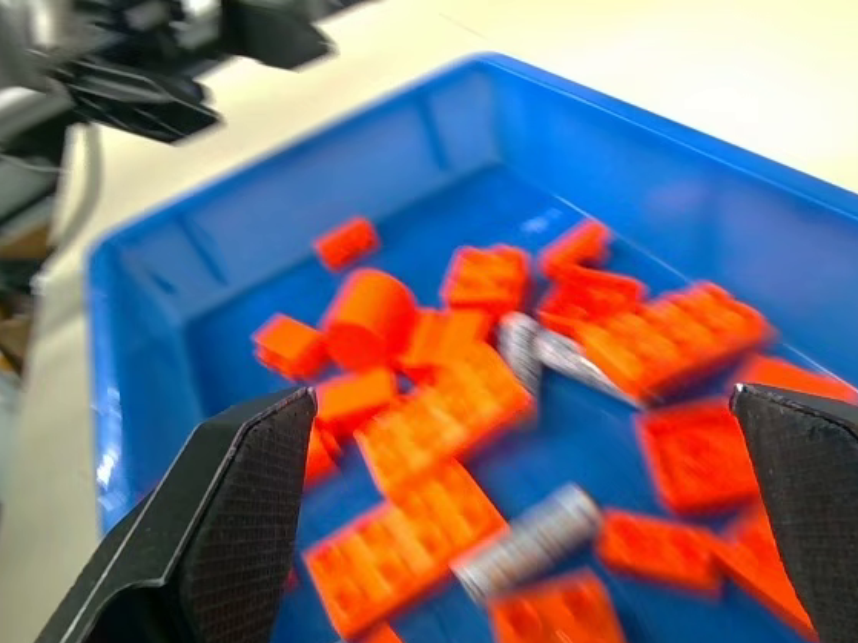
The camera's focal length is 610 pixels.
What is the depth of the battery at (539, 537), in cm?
18.1
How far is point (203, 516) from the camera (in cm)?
6.2
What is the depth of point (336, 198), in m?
0.33
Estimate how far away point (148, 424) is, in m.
0.22
